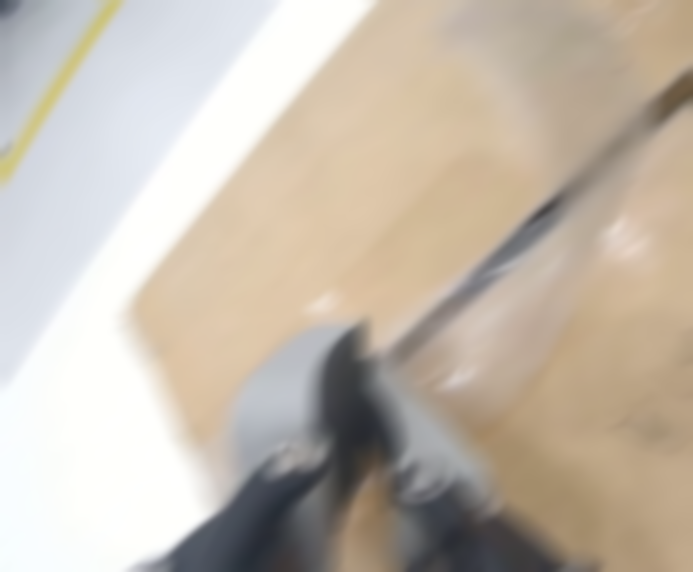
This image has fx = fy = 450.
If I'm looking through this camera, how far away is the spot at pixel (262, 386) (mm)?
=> 103
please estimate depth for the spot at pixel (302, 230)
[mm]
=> 183
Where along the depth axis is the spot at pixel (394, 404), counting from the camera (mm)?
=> 106
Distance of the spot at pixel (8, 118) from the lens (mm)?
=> 2115
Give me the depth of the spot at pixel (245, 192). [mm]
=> 204
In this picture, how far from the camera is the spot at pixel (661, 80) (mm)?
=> 133
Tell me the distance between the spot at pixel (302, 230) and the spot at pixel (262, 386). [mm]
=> 91
